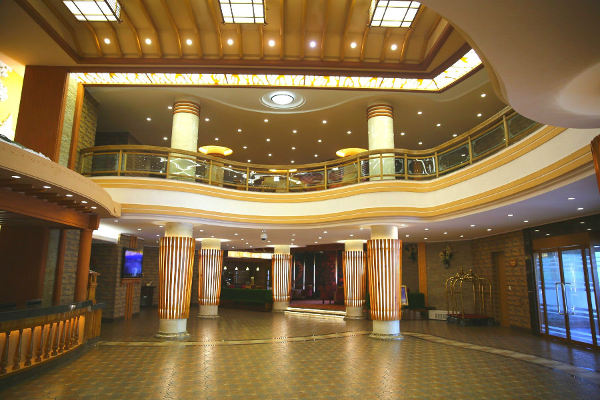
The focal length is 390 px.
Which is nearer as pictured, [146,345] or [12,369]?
[12,369]

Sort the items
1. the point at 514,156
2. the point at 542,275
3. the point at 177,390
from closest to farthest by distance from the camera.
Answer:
the point at 177,390
the point at 514,156
the point at 542,275

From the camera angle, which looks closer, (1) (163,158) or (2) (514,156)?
(2) (514,156)

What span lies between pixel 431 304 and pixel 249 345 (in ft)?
31.8

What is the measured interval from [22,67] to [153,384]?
398 inches

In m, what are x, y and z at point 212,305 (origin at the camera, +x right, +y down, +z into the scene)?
(-3.51, 4.21, 15.64)

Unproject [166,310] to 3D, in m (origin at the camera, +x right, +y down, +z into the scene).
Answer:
(-3.70, 3.05, 10.80)

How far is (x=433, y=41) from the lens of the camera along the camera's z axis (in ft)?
36.3

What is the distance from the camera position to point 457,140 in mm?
9758

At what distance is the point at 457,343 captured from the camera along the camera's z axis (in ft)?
33.2

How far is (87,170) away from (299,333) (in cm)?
779

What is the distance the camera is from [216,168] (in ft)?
38.4

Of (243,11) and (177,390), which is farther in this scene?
(243,11)

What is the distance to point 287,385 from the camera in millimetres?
6254

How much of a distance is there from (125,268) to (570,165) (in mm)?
13987

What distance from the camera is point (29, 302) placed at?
25.8 ft

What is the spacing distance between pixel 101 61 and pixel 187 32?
277cm

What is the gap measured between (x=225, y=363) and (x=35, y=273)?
18.0 feet

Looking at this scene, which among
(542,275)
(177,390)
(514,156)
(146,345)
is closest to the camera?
(177,390)

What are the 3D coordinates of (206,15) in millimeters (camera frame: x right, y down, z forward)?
(-2495, -4928, 10398)

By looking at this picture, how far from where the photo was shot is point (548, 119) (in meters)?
4.07

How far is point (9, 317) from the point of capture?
227 inches

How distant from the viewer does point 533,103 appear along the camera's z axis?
367 cm
